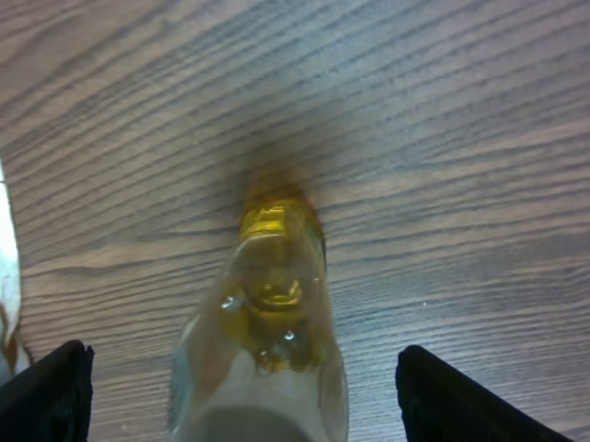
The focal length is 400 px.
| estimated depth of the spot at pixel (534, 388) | 23.2 cm |
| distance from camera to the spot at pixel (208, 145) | 20.3 cm |
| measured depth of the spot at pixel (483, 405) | 6.8 cm |
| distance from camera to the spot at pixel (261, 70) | 19.4 cm |
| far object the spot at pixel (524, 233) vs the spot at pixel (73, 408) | the spot at pixel (524, 233) |
